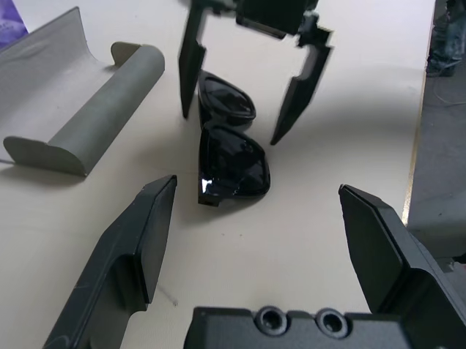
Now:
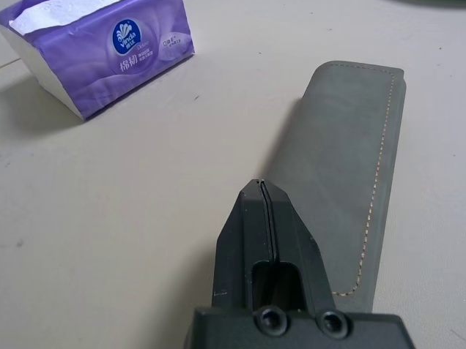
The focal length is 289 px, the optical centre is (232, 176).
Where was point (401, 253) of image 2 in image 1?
[137, 140]
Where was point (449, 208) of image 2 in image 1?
[175, 118]
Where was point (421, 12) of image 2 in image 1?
[210, 18]
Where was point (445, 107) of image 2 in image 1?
hidden
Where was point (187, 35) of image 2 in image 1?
[21, 25]
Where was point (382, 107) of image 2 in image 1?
[135, 62]
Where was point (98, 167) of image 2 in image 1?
out of view
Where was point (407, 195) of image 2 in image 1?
[153, 114]
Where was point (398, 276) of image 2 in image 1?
[131, 149]
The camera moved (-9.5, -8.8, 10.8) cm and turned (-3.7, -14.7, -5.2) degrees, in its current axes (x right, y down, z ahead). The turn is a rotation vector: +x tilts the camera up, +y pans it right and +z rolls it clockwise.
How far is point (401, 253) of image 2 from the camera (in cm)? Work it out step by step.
Match in image 1: (137, 140)
Lens distortion: small
Corrected for the turn = (137, 140) rotated by (3.7, 14.7, 5.2) degrees = (218, 118)
Parallax in x = 218 - 401 = -183 px
Pixels from centre = 218 - 232 = -14 px
Depth = (focal length * move right - pixels from centre * move ahead) / parallax = (289 * (-9.5) - (-14) * 10.8) / (-183) = (-2745.5 - (-151.2)) / (-183) = -2594.3 / (-183) = 14.2 cm
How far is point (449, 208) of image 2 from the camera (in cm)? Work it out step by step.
Match in image 1: (175, 118)
Lens distortion: small
Corrected for the turn = (175, 118) rotated by (3.7, 14.7, 5.2) degrees = (256, 98)
Parallax in x = 256 - 449 = -193 px
Pixels from centre = 256 - 232 = 24 px
Depth = (focal length * move right - pixels from centre * move ahead) / parallax = (289 * (-9.5) - 24 * 10.8) / (-193) = (-2745.5 - 259.2) / (-193) = -3004.7 / (-193) = 15.6 cm
